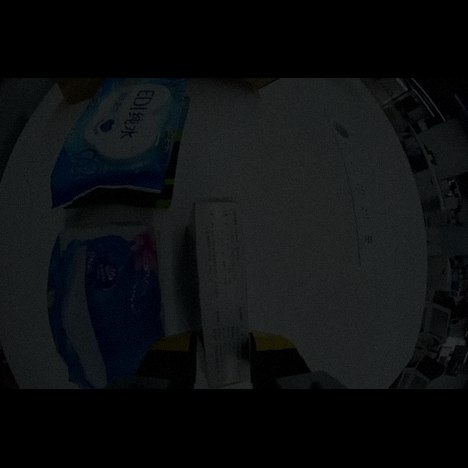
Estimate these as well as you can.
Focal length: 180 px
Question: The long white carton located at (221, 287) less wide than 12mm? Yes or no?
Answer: no

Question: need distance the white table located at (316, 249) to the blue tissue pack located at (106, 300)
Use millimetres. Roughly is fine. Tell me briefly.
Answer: About 204mm.

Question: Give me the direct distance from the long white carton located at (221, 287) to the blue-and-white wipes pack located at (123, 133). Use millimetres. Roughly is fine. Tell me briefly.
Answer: About 144mm.

